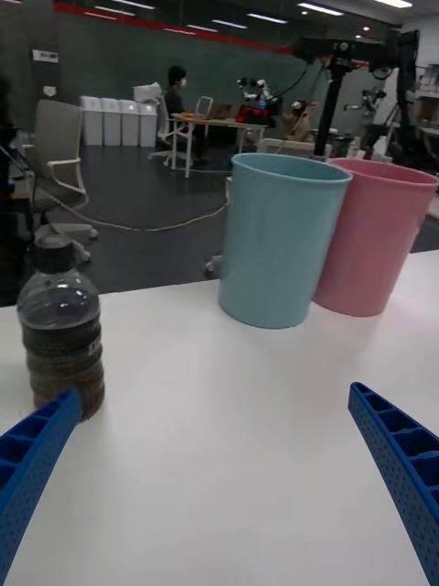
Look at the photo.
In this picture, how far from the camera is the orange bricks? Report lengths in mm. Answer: Not found.
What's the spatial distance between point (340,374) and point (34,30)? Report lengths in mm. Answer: 6723
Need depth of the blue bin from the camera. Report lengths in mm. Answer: 460
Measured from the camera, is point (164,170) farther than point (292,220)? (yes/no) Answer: Yes.
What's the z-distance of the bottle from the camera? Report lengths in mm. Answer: 294
